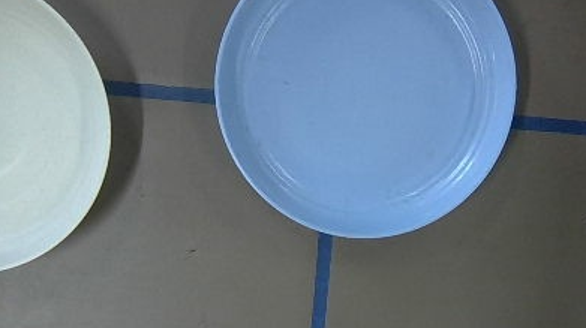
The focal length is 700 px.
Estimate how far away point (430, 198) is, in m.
0.491
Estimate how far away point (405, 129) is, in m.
0.488
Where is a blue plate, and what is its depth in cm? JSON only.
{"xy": [367, 68], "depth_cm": 48.2}
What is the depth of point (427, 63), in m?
0.481
